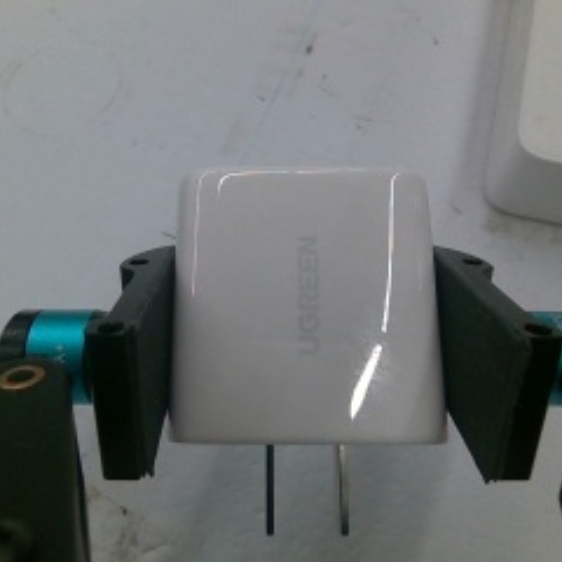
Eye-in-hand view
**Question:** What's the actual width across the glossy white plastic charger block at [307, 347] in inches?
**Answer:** around 1.5 in

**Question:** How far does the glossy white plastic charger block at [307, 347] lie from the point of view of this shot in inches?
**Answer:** around 2.9 in

